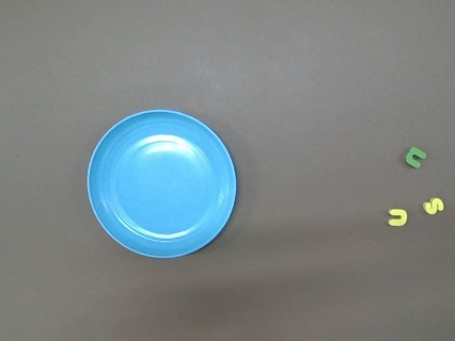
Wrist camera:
Question: width of the blue plate in centimetres? Format: JSON
Answer: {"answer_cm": 20}

Question: Guess how far the blue plate is from the lens. In centimetres, please. Format: JSON
Answer: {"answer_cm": 57}

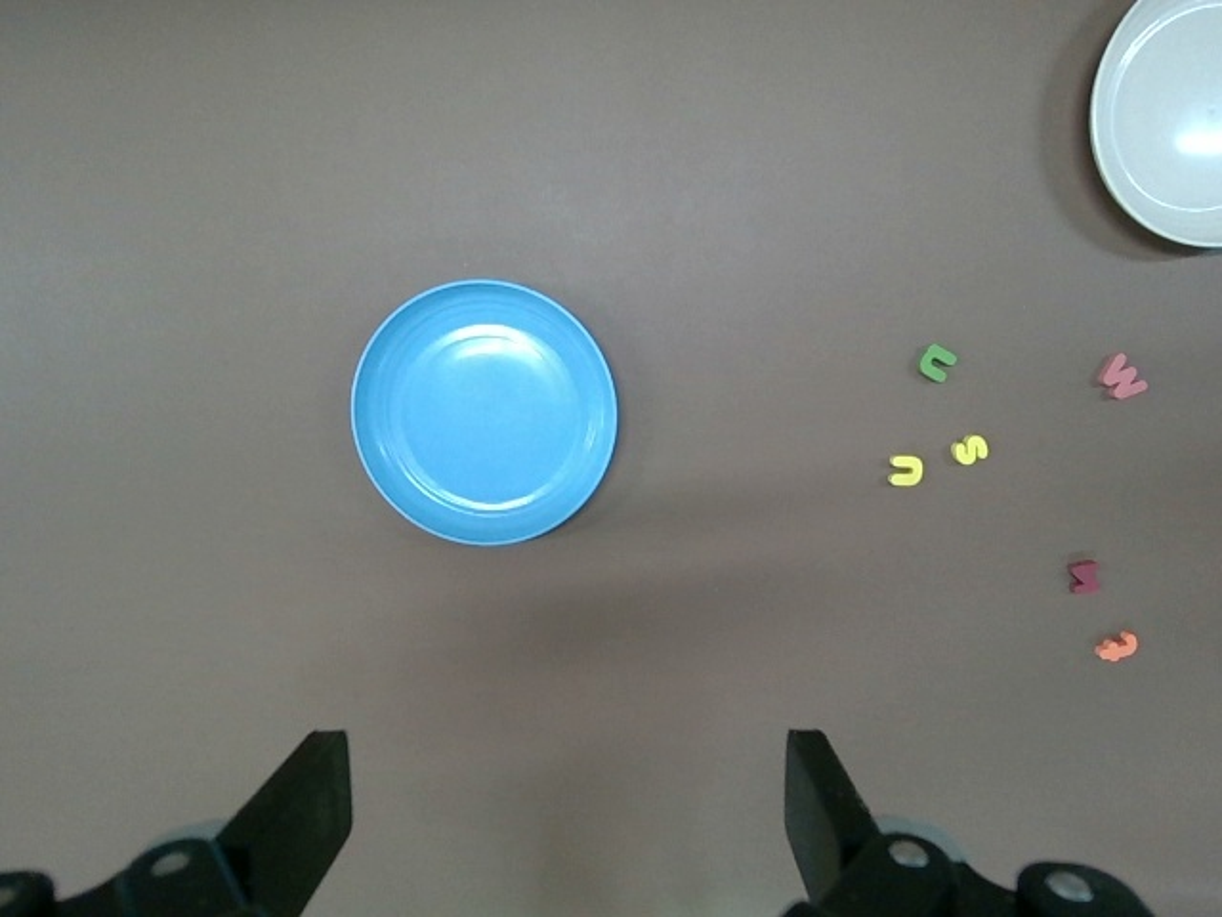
Question: Guess how far the blue plate is from the lens. In centimetres, please. Format: JSON
Answer: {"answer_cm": 57}

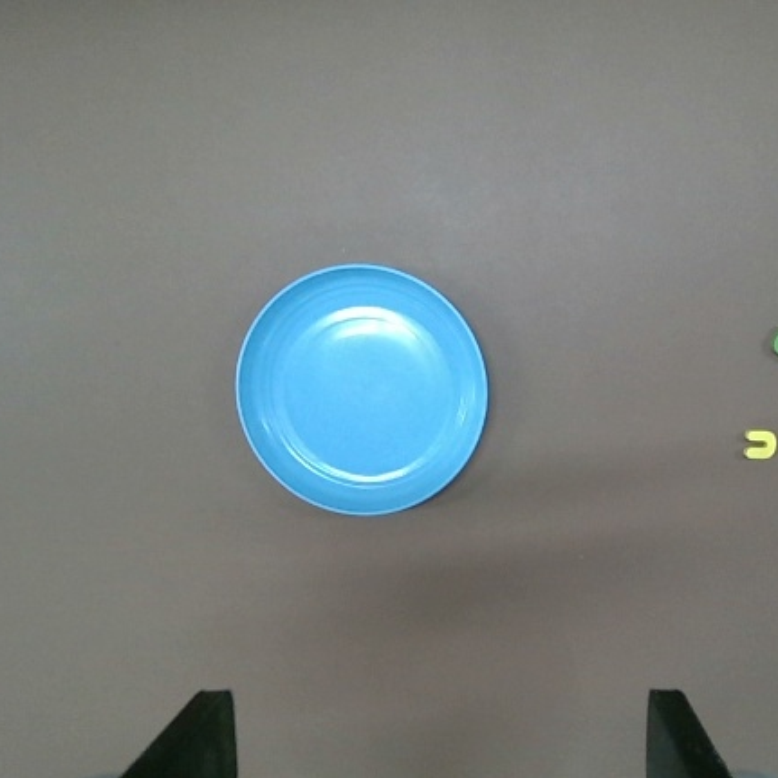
Question: Guess how far the blue plate is from the lens. In centimetres, please. Format: JSON
Answer: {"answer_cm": 57}

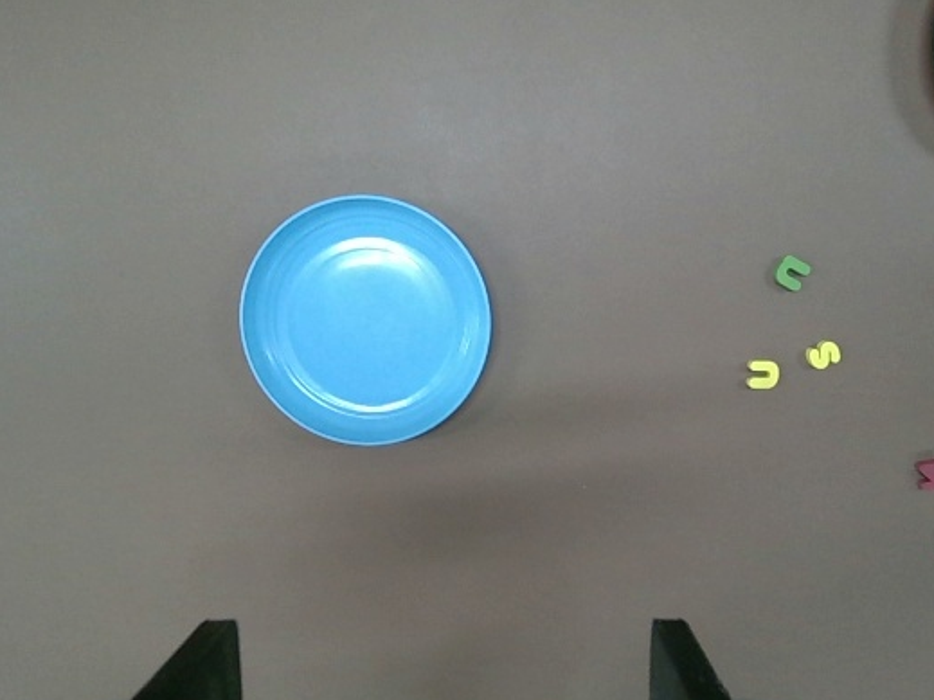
Question: Guess how far the blue plate is from the lens. In centimetres, please. Format: JSON
Answer: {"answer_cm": 57}

